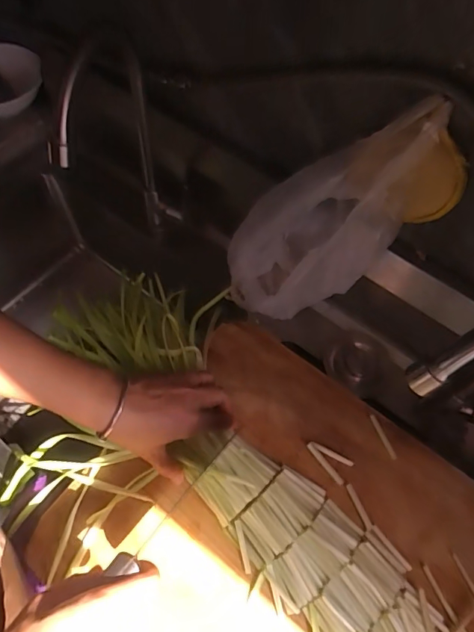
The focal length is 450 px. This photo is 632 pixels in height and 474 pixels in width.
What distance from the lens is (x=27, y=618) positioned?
0.29m

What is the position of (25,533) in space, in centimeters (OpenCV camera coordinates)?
(-20.3, 20.8, 43.2)

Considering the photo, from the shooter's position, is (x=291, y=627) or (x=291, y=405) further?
(x=291, y=405)

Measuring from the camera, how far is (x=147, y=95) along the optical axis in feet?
1.95

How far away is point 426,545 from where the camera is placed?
1.439 ft

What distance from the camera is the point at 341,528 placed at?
435 millimetres

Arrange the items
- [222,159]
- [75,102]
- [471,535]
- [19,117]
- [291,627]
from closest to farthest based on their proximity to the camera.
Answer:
[291,627] → [471,535] → [222,159] → [75,102] → [19,117]

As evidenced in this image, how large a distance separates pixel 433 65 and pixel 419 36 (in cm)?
2.5

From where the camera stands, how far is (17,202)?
71.8 centimetres

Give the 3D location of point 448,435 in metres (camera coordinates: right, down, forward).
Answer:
(0.239, 0.136, 0.511)

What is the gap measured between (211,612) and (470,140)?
0.48m

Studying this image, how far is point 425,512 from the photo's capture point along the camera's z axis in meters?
0.45

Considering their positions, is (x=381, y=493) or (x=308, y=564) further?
(x=381, y=493)

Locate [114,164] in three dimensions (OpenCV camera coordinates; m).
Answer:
(-0.200, -0.248, 0.740)

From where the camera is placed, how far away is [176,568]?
0.42 metres

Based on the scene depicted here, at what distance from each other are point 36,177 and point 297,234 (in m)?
0.43

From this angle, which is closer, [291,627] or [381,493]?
[291,627]

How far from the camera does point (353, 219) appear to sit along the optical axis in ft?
1.43

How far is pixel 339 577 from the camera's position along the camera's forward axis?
40.9 cm

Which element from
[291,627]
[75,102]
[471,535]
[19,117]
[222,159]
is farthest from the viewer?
[19,117]

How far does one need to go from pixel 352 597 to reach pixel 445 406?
0.717 ft

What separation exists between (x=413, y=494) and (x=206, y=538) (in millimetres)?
214

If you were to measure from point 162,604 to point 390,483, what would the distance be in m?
0.25
